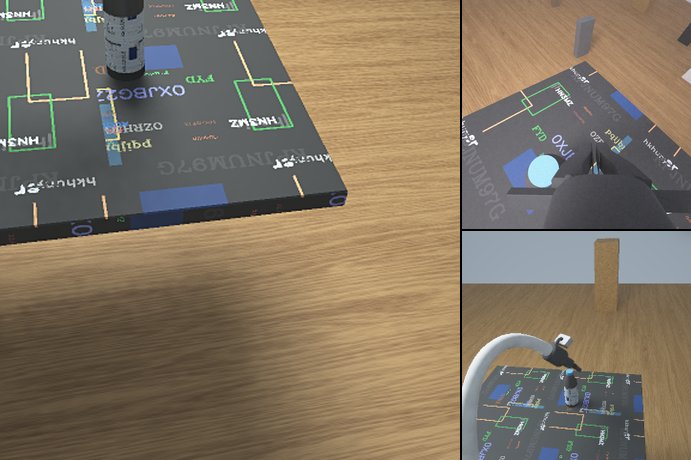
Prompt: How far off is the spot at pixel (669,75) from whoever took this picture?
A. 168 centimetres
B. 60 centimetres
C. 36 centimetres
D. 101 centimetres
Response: A. 168 centimetres

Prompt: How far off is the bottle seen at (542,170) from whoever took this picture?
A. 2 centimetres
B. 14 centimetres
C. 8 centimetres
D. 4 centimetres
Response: B. 14 centimetres

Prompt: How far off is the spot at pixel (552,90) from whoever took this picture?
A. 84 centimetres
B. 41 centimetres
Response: B. 41 centimetres

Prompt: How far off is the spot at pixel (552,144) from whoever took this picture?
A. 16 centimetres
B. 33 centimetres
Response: B. 33 centimetres

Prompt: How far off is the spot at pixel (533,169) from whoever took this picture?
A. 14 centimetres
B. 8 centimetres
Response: A. 14 centimetres

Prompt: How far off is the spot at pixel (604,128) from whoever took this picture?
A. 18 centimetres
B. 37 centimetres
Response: B. 37 centimetres

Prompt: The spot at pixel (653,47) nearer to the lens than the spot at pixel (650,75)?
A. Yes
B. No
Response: B. No

